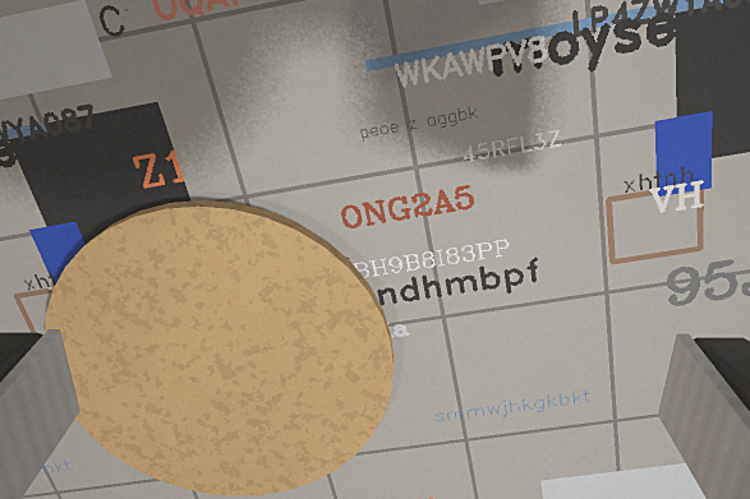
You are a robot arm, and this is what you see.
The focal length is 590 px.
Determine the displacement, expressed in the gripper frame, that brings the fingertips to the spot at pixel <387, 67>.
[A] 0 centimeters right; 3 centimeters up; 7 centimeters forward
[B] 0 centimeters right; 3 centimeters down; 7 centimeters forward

A

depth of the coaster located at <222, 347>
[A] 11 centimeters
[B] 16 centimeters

B

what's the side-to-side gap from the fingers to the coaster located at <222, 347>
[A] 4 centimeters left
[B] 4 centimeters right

A

